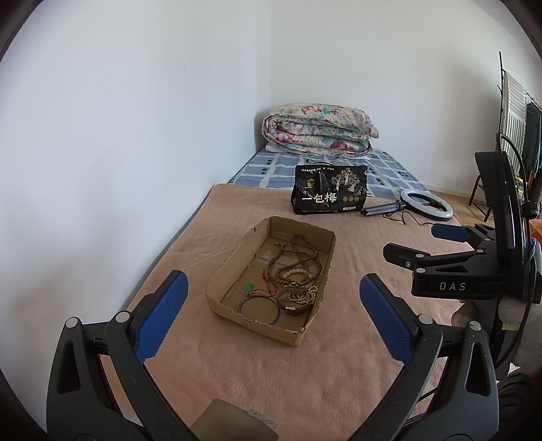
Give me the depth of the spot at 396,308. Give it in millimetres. About 76 millimetres from the camera.
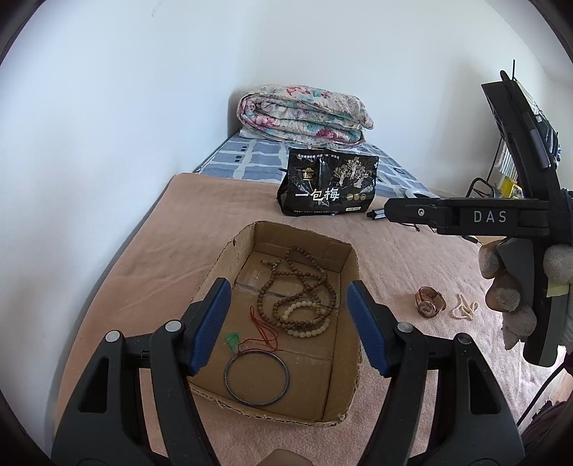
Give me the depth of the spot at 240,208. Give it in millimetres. About 487 millimetres from the camera.
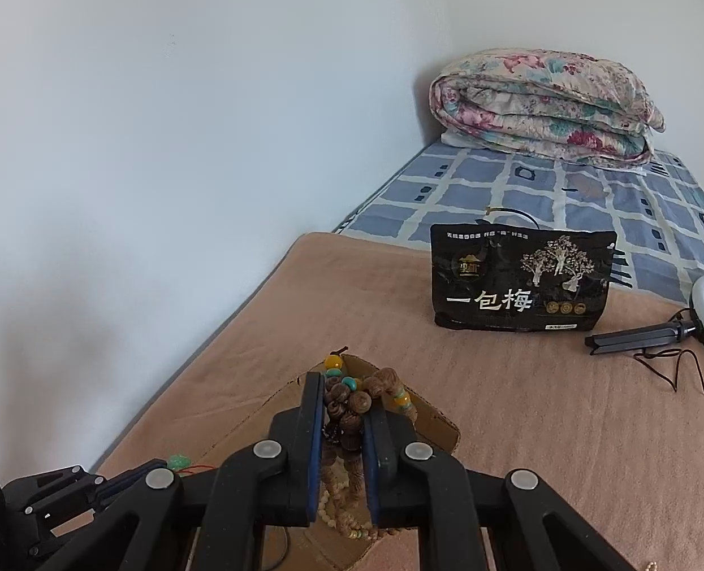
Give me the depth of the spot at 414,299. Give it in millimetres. About 508 millimetres from the camera.
